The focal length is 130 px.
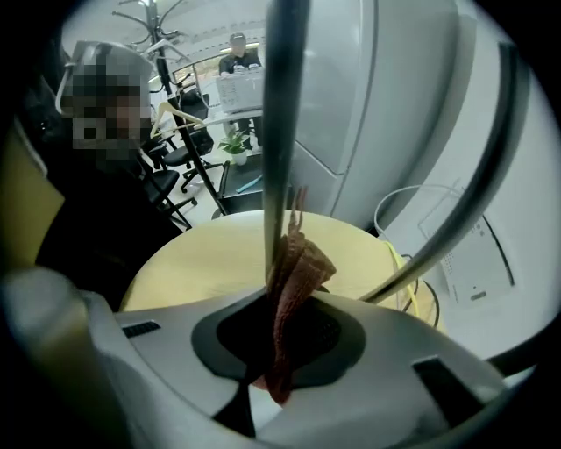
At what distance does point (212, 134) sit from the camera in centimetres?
228.5

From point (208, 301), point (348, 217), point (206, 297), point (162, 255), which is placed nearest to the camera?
point (208, 301)

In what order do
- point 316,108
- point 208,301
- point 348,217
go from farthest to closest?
point 348,217
point 316,108
point 208,301

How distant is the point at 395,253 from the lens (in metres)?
0.17

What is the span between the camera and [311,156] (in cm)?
44.4

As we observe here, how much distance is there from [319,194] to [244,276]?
0.41 metres

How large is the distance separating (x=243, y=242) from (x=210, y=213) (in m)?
1.23

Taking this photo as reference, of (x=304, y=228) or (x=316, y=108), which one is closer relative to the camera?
(x=304, y=228)

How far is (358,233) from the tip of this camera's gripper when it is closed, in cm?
16.7

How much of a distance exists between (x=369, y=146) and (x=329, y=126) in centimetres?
13.2

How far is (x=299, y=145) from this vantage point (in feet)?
1.66

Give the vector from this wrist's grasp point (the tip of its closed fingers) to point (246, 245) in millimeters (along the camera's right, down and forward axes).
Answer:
(-47, -16, 93)

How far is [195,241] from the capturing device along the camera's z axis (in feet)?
0.67

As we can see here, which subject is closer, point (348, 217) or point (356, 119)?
point (356, 119)

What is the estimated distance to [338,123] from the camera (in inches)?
10.57

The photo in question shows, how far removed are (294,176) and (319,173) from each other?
264 mm

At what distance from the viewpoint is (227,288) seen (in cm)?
16.1

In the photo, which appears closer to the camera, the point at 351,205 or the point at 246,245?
the point at 246,245

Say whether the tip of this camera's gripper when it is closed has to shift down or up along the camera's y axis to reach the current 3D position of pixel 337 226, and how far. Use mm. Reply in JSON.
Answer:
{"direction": "up", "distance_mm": 44}

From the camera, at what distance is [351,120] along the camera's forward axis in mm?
237

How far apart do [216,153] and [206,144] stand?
897mm

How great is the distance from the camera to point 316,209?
54.5cm

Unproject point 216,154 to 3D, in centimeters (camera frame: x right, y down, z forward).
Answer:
(-113.9, -118.0, 205.7)

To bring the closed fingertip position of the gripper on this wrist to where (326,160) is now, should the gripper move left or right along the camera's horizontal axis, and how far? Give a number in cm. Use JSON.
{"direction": "right", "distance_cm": 14.7}

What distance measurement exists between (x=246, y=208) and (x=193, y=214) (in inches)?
36.42

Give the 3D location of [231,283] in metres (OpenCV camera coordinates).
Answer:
(-0.068, 0.085, 0.164)

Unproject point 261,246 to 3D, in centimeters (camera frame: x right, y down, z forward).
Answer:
(-3.0, 3.9, 19.6)
